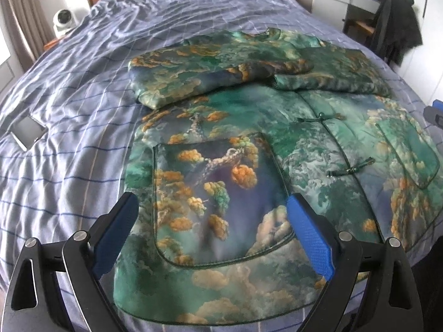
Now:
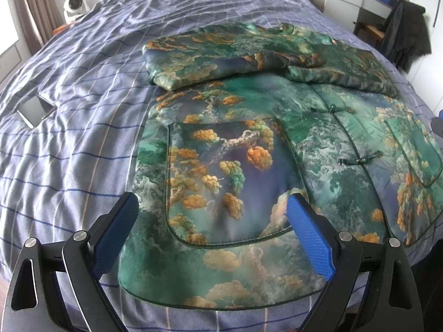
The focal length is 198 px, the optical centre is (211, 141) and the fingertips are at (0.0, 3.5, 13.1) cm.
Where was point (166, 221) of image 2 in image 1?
[155, 244]
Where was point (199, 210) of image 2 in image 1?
[186, 232]
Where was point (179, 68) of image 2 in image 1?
[163, 86]
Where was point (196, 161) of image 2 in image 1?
[181, 183]
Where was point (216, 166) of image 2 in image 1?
[200, 188]
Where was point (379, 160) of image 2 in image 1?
[371, 168]
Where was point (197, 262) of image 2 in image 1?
[186, 282]
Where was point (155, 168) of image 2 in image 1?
[142, 191]
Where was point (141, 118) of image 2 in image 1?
[128, 139]
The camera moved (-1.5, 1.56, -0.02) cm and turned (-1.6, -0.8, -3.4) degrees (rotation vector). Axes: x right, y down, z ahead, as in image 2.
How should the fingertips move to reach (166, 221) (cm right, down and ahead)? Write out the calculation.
Match in image 1: (155, 244)
Lens distortion: too large to triangulate
Estimated depth ~ 16.2 cm
Right of the camera ~ -4.0 cm
Down from the camera ~ 7.2 cm
Offset = (right, down, depth) - fingertips = (-4.0, 7.2, 16.2) - (0.0, 3.5, 13.1) = (-4.0, 3.7, 3.1) cm
Between the fingers? no
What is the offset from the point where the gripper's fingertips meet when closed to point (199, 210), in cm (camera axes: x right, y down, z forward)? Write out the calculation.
Match in image 1: (186, 232)
Lens distortion: too large to triangulate
Estimated depth ~ 16.9 cm
Right of the camera ~ -1.1 cm
Down from the camera ~ 6.2 cm
Offset = (right, down, depth) - fingertips = (-1.1, 6.2, 16.9) - (0.0, 3.5, 13.1) = (-1.1, 2.7, 3.8) cm
Between the fingers? no
